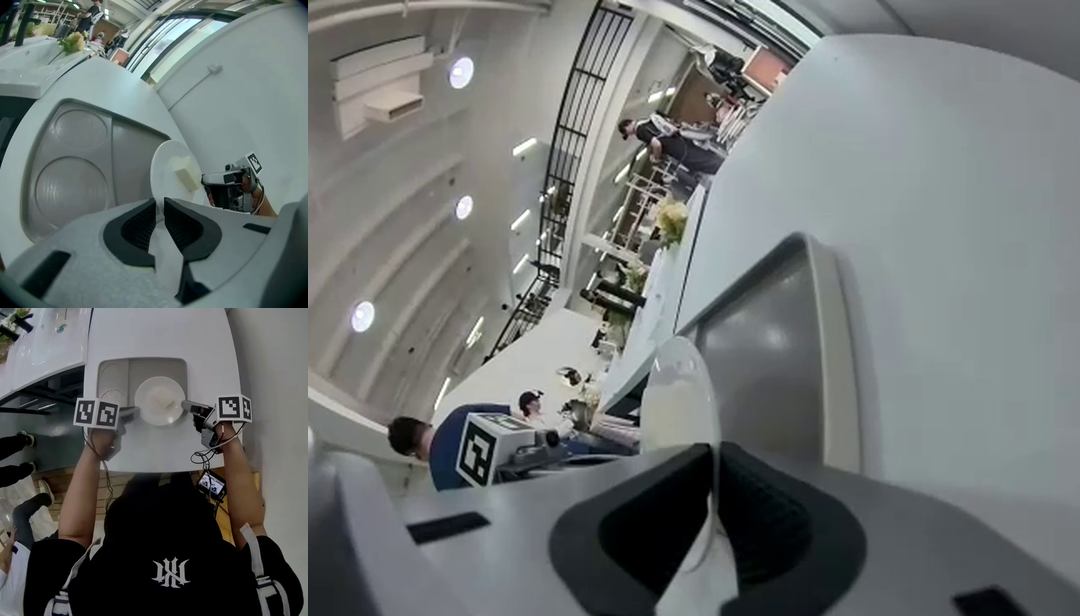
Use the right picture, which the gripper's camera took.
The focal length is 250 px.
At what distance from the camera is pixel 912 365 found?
0.106 m

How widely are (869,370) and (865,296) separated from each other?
0.174 ft

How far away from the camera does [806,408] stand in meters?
0.149

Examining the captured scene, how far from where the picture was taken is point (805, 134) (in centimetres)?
34.5

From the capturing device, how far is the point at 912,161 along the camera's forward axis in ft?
0.478

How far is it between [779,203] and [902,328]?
0.270 metres

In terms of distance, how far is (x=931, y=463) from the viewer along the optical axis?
76mm

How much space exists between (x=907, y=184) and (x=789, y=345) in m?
0.162

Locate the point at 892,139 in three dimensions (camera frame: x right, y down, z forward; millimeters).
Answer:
(181, -163, 171)

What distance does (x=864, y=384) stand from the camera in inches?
5.09

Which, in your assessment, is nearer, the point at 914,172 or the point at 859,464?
the point at 859,464

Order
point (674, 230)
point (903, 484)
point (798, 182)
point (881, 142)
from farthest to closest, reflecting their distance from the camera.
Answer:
point (674, 230) > point (798, 182) > point (881, 142) > point (903, 484)

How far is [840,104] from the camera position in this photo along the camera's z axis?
275mm

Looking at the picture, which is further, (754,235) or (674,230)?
(674,230)

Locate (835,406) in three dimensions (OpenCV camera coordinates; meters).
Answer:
(0.077, 0.054, 0.119)

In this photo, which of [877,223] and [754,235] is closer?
[877,223]

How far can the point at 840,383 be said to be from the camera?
0.128 metres

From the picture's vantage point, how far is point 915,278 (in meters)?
0.122

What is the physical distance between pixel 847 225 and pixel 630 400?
0.880 meters

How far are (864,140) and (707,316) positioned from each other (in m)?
0.296

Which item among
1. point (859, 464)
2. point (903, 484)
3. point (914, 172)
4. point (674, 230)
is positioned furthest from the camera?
point (674, 230)

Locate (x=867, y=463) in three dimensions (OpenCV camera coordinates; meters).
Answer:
(0.094, 0.085, 0.105)

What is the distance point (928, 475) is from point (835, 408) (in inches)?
2.33
